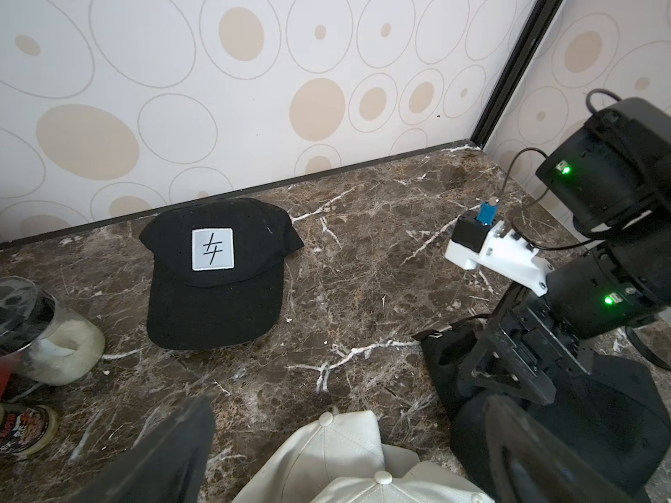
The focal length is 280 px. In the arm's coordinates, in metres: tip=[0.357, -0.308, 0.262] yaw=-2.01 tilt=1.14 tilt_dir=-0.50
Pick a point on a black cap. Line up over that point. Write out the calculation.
Black cap: at (220, 247)
Going straight down, the gripper lands at: (318, 458)
Error right in the image: about -0.138 m
Error up in the image: about 0.207 m
Image right, in the arm's axes = (cos(yaw), sin(yaw)) = (cos(-2.01), sin(-2.01)) = (-0.425, -0.905)
Image up, in the arm's axes = (-sin(yaw), cos(yaw)) = (0.905, -0.425)
Move = error right * image right + error up * image up = -0.138 * (-0.425, -0.905) + 0.207 * (0.905, -0.425) = (0.246, 0.037) m
Target = tip + move = (0.357, -0.308) + (0.246, 0.037) = (0.603, -0.271) m
Distance to move = sqrt(0.246^2 + 0.037^2) = 0.249 m
Lined up to begin with (within 0.02 m)? 0.249 >= 0.02, so no
